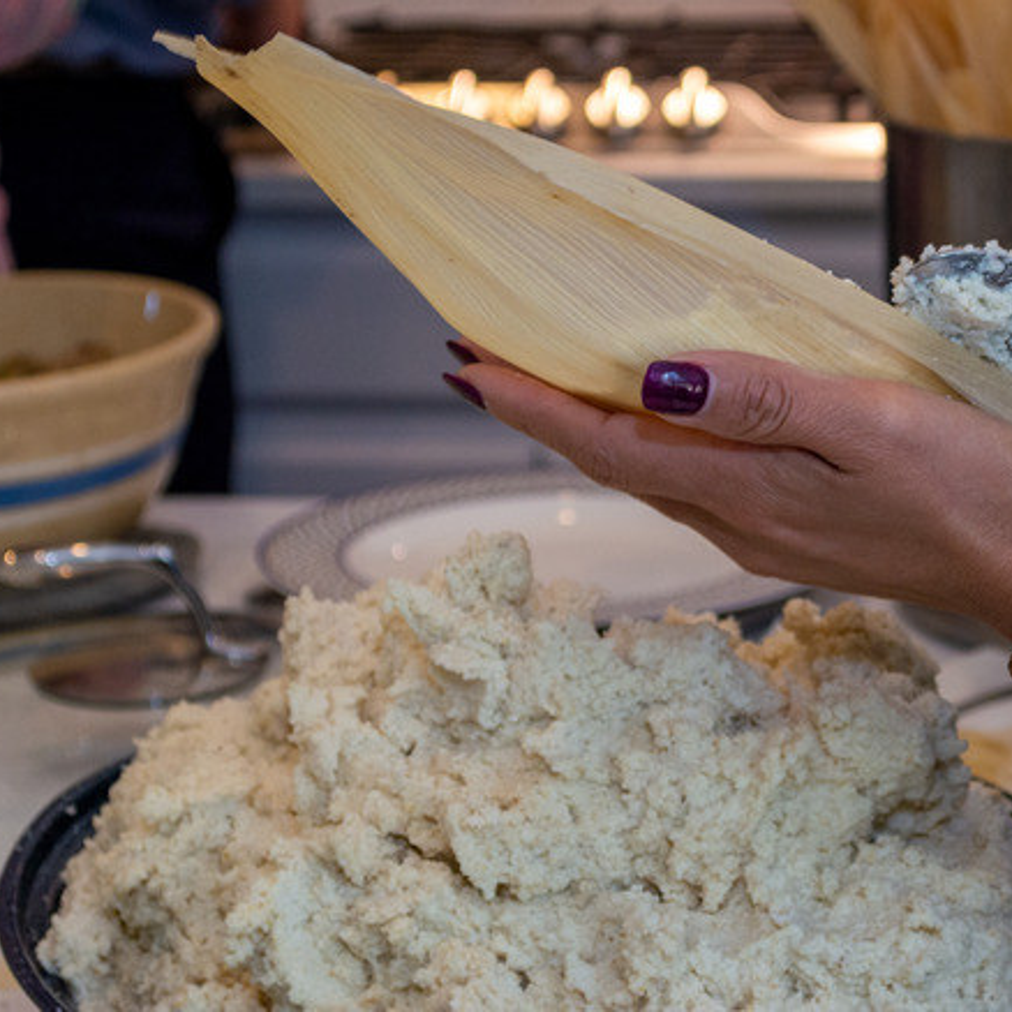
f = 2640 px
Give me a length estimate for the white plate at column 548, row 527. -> 24.6 cm
